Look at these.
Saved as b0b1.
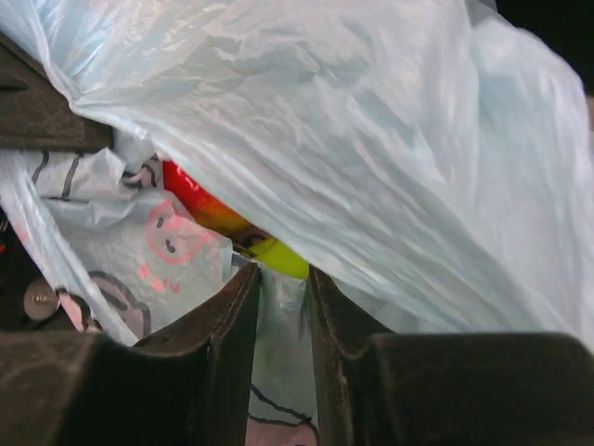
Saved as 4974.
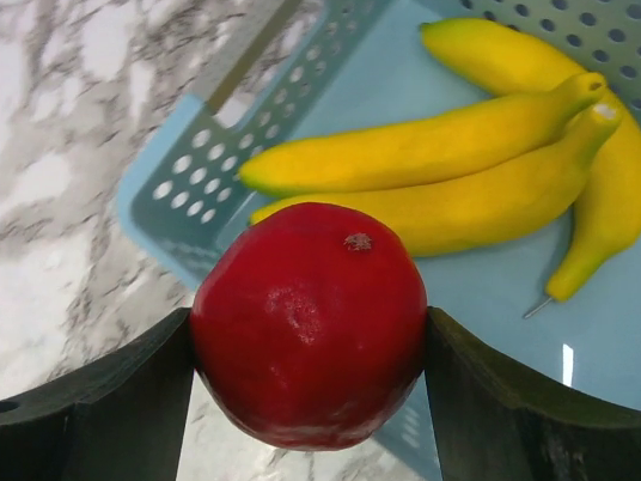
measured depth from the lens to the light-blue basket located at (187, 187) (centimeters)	22.7
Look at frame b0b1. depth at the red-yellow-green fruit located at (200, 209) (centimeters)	15.3
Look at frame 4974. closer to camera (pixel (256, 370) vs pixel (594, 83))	pixel (256, 370)
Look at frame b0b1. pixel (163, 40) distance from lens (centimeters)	13.8
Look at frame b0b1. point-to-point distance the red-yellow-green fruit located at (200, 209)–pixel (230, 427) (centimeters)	9.0
